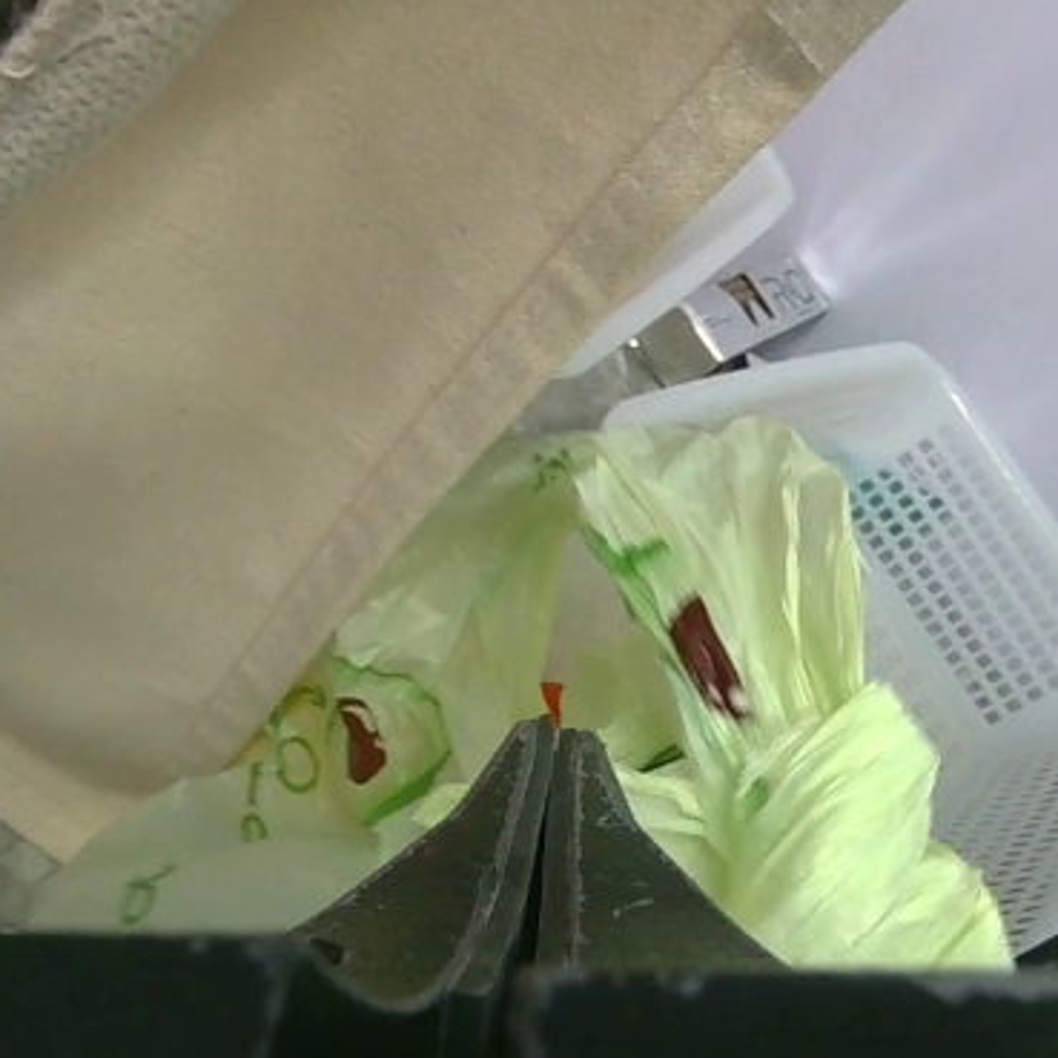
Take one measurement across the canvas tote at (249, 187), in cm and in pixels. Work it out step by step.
Physical size ≈ 9.5 cm
Edges: (38, 0), (508, 417)
Apparent size = √((508 - 38)² + (417 - 0)²) = 628 px
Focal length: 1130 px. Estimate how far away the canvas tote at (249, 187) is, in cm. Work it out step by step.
Distance from the camera = focal length · physical size / apparent size = 1130 · 9.5 / 628 = 17.1 cm
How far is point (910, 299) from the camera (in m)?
0.742
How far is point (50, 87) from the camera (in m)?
0.127
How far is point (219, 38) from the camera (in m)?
0.163
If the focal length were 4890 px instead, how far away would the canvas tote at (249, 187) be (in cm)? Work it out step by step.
Distance from the camera = focal length · physical size / apparent size = 4890 · 9.5 / 628 = 74.0 cm
